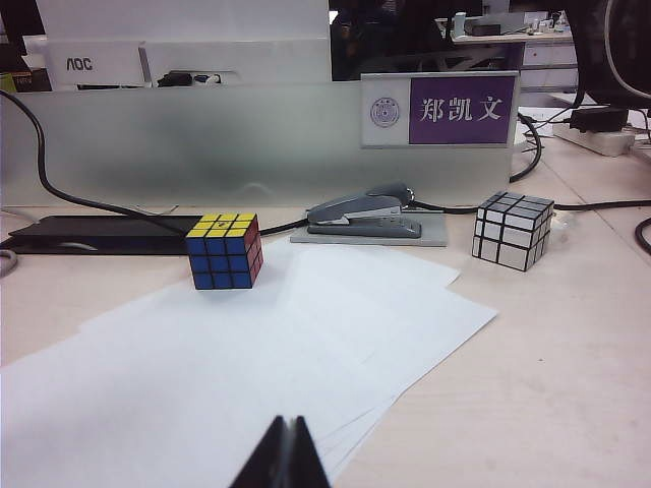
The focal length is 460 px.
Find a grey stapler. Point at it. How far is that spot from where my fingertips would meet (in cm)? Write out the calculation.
Where the fingertips would meet: pixel (288, 422), depth ≈ 9.6 cm
Grey stapler: pixel (369, 214), depth ≈ 53.7 cm
Forward = object depth − fingertip depth = 53.7 − 9.6 = 44.1 cm
Right of the fingertips ≈ 5.4 cm
Down from the fingertips ≈ -7.0 cm
Distance = √(forward² + right² + down²) = √(44.1² + 5.4² + (-7.0)²) = 45.0 cm
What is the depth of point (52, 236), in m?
0.561
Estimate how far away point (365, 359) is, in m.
0.354
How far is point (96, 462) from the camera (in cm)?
28.4
